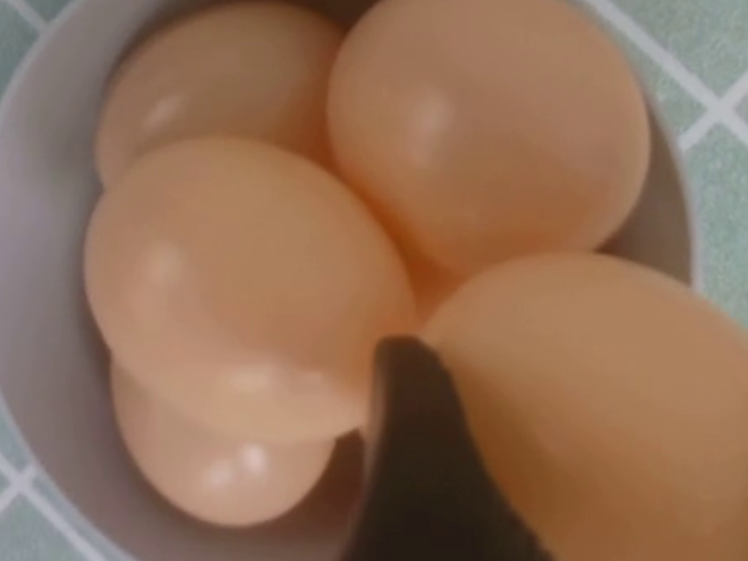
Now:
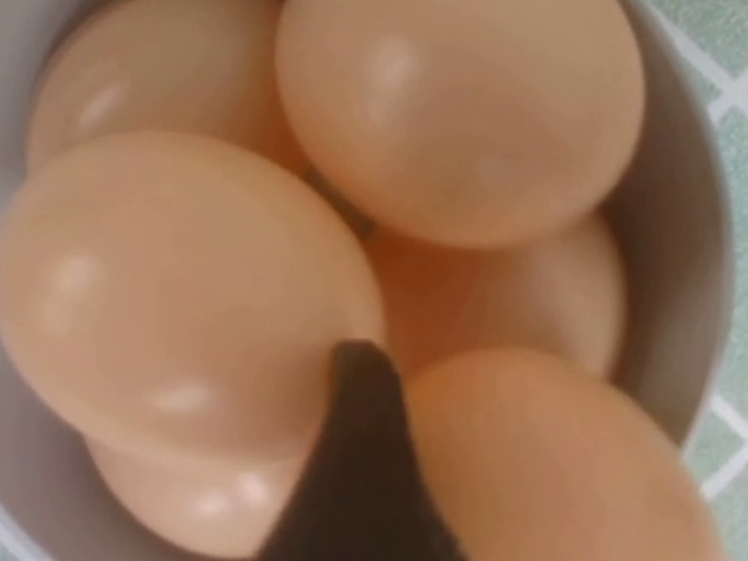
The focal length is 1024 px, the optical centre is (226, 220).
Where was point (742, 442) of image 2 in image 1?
hidden
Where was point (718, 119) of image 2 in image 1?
[703, 136]
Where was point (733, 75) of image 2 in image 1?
[718, 95]
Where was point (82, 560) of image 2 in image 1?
[131, 522]
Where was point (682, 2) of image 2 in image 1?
[671, 30]
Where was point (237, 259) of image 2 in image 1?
[280, 239]
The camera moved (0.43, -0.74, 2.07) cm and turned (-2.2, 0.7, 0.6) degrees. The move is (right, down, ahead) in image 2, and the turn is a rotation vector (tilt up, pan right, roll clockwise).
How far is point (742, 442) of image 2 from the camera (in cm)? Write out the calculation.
Match in image 1: hidden, so can't triangulate
Depth ≈ 18.3 cm
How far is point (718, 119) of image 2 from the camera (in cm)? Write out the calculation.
Match in image 1: (703, 136)
Lens distortion: small
Without the rotation = (703, 136) rotated by (2.2, -0.7, -0.6) degrees = (689, 92)
Shift in x = 689 - 718 = -29 px
Pixels from centre = 689 - 226 = 463 px
Depth = (focal length * move right - pixels from centre * move ahead) / shift = (1024 * 0.43 - 463 * 2.07) / (-29) = (440.32 - 958.41) / (-29) = -518.09 / (-29) = 17.9 cm
